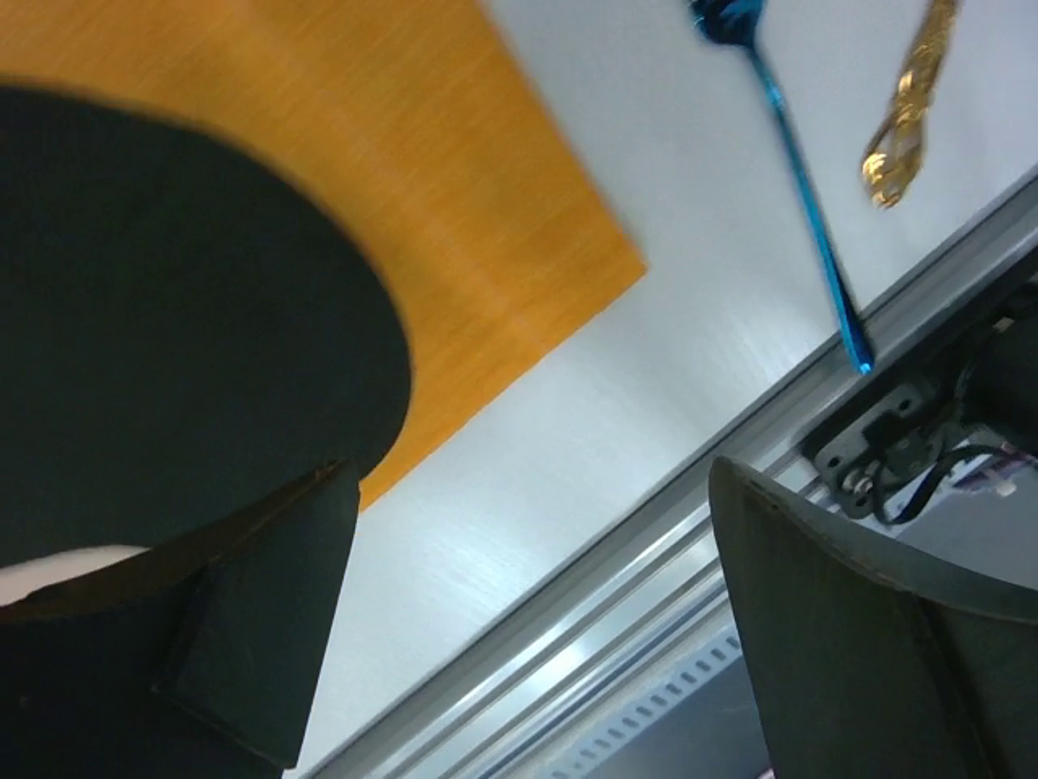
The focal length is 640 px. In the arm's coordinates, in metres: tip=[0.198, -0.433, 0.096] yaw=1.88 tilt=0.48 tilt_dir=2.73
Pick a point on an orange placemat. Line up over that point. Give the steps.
Orange placemat: at (398, 112)
Going straight down, the gripper lands at: (462, 345)
Offset right in the image ≈ -0.014 m
Offset up in the image ≈ 0.073 m
Image right, in the arm's axes = (cos(yaw), sin(yaw)) = (cos(1.88), sin(1.88)) = (-0.304, 0.953)
Image up, in the arm's axes = (-sin(yaw), cos(yaw)) = (-0.953, -0.304)
Move = offset right × image right + offset up × image up = -0.014 × (-0.304, 0.953) + 0.073 × (-0.953, -0.304) = (-0.065, -0.036) m
New position = tip + move = (0.198, -0.433) + (-0.065, -0.036) = (0.133, -0.469) m
Length of the move = √((-0.065)² + (-0.036)²) = 0.074 m
Lined up to begin with (within 0.02 m)? 0.074 ≥ 0.02, so no
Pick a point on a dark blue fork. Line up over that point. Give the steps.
Dark blue fork: at (725, 23)
Going straight down, the gripper lands at: (462, 345)
Offset right in the image ≈ 0.084 m
Offset up in the image ≈ 0.092 m
Image right, in the arm's axes = (cos(yaw), sin(yaw)) = (cos(1.88), sin(1.88)) = (-0.304, 0.953)
Image up, in the arm's axes = (-sin(yaw), cos(yaw)) = (-0.953, -0.304)
Move = offset right × image right + offset up × image up = 0.084 × (-0.304, 0.953) + 0.092 × (-0.953, -0.304) = (-0.113, 0.052) m
New position = tip + move = (0.198, -0.433) + (-0.113, 0.052) = (0.085, -0.381) m
Length of the move = √((-0.113)² + 0.052²) = 0.124 m
Lined up to begin with (within 0.02 m)? 0.124 ≥ 0.02, so no
